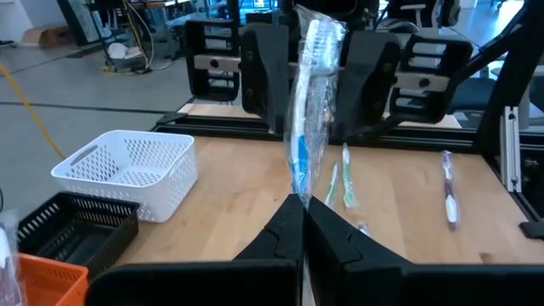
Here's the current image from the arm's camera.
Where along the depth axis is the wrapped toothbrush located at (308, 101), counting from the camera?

~11.7 centimeters

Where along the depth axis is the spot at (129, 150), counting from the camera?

~55.0 centimeters

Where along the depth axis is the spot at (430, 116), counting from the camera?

~19.2 centimeters

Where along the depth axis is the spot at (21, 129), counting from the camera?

~266.2 centimeters

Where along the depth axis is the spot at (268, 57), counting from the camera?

~15.6 centimeters

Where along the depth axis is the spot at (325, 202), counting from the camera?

~45.6 centimeters

